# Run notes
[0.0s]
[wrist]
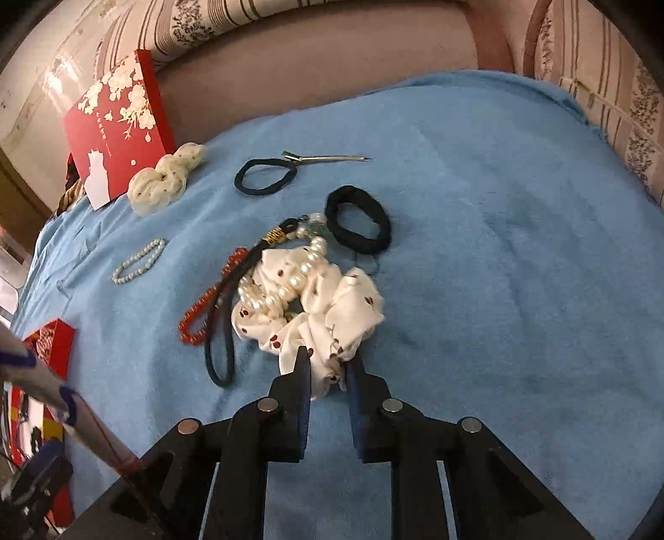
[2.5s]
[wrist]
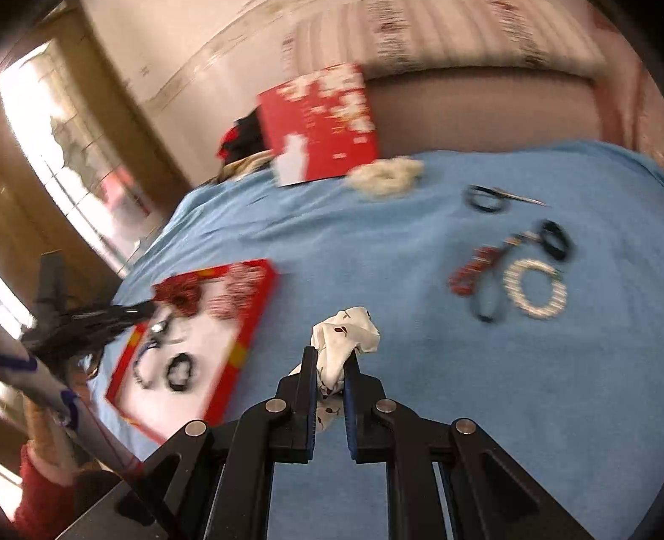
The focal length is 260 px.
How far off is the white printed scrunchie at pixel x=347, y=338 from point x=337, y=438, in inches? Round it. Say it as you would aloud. Five inches
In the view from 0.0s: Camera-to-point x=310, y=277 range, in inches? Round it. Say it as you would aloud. Five inches
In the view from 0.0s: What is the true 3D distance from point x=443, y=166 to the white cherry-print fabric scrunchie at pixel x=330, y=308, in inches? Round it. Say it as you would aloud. Six inches
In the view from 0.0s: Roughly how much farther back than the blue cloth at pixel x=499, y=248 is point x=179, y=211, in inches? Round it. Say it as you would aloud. Four inches
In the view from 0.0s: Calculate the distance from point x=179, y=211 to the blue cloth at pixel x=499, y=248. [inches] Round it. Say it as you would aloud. Eleven inches
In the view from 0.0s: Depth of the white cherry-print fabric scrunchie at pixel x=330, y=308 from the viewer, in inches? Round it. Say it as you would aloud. Five inches
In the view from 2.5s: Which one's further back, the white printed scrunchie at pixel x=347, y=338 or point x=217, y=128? Point x=217, y=128
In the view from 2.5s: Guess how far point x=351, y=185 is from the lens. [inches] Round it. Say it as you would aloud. Seventeen inches
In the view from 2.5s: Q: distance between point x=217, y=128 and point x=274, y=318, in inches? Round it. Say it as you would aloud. Forty-two inches
